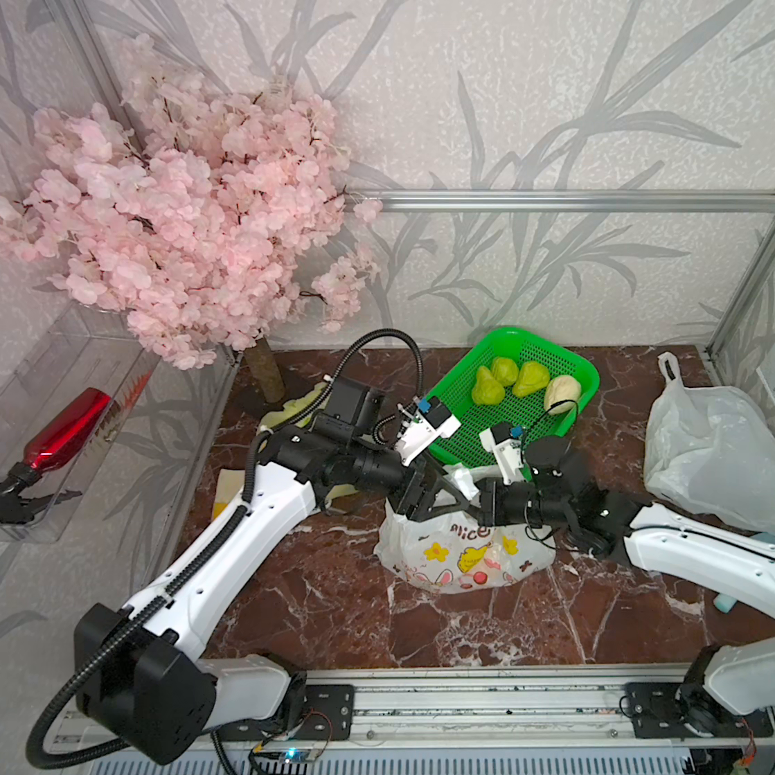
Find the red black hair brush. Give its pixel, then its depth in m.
(7, 498), 0.596 m
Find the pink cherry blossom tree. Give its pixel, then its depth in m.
(205, 219), 0.732 m
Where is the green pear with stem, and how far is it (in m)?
(486, 391), 1.071 m
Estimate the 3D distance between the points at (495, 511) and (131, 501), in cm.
67.1
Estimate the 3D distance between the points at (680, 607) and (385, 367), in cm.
76.9
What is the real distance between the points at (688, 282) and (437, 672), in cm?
94.8
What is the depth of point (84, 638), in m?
0.40
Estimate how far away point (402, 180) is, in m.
0.95
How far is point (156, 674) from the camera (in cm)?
38.2
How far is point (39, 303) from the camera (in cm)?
70.8
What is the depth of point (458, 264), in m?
1.10
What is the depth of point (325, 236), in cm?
83.7
